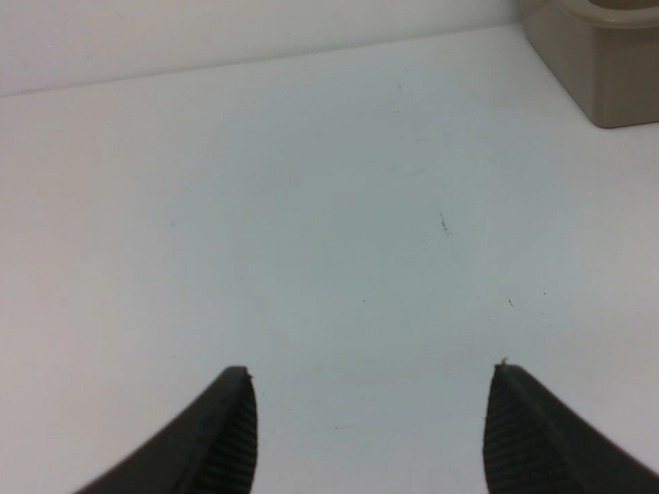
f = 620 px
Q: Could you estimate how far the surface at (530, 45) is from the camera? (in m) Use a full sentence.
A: The surface at (530, 45) has a depth from the camera of 0.521 metres.
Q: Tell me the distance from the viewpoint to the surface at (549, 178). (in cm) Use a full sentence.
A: The distance between the lens and the surface at (549, 178) is 38.7 centimetres.
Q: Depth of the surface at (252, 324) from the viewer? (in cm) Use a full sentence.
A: In camera coordinates, the surface at (252, 324) has a depth of 32.8 centimetres.
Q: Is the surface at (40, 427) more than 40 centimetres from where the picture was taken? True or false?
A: false
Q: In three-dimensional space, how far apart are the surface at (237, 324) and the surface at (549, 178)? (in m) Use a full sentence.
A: In the real scene, the surface at (237, 324) and the surface at (549, 178) are separated by 0.214 metres, point to point.
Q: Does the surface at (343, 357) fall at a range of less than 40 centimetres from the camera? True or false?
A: true
